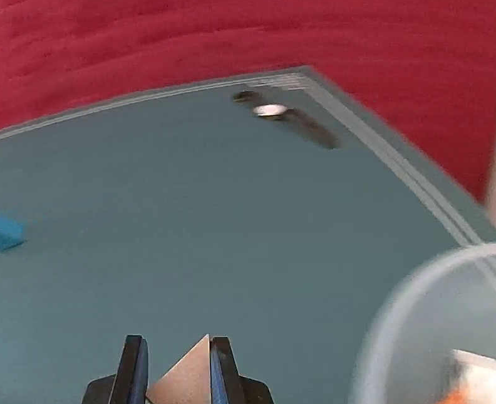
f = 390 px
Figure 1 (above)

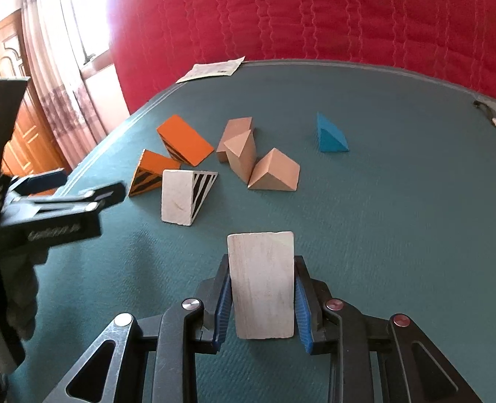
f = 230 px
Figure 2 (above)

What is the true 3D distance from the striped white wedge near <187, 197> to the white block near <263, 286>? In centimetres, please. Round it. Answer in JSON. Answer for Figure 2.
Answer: {"estimate_cm": 9}
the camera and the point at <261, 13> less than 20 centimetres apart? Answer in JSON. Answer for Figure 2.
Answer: {"estimate": false}
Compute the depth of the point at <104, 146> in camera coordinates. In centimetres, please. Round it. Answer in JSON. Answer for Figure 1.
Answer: {"estimate_cm": 43}
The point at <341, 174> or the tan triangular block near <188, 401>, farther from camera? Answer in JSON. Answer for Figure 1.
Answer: {"estimate": "point at <341, 174>"}
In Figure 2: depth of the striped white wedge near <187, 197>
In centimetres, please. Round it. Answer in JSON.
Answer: {"estimate_cm": 16}
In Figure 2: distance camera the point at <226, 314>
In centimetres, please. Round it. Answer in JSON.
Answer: {"estimate_cm": 8}
